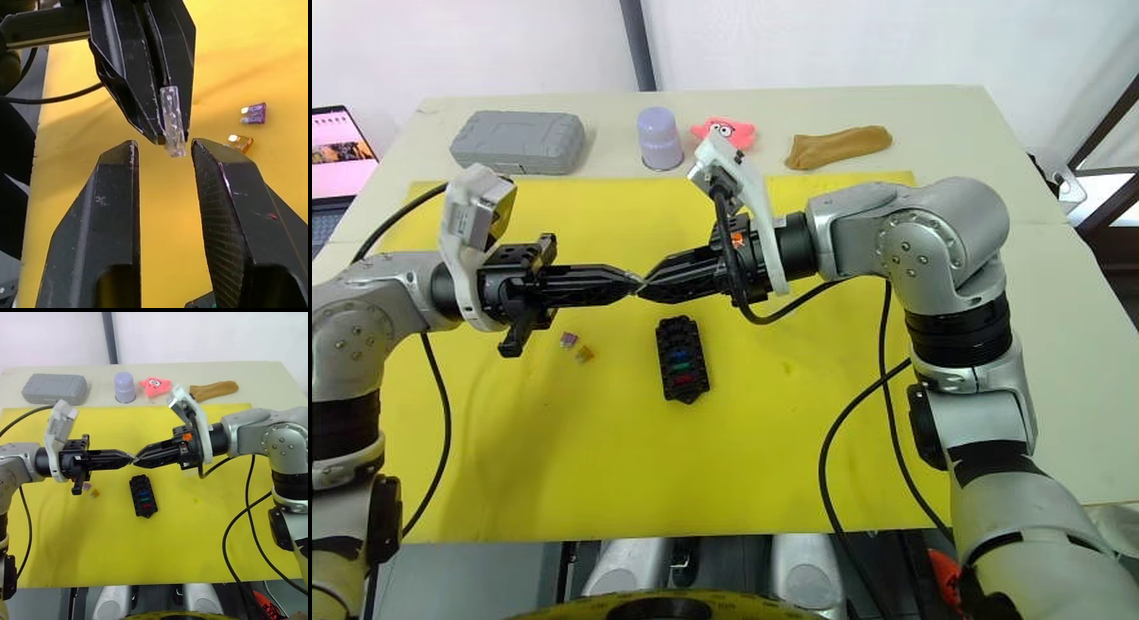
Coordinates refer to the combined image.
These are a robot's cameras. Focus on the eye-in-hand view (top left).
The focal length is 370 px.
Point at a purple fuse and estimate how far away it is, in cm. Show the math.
Location: (253, 112)
Endpoints: (241, 113), (266, 113)
Size in the image = 266 - 241 = 25 px
Actual size: about 1.8 cm
Depth = focal length * actual size / size in the image = 370 * 1.8 / 25 = 26.6 cm
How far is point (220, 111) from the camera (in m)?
0.29
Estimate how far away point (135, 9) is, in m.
0.13
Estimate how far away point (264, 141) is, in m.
0.26
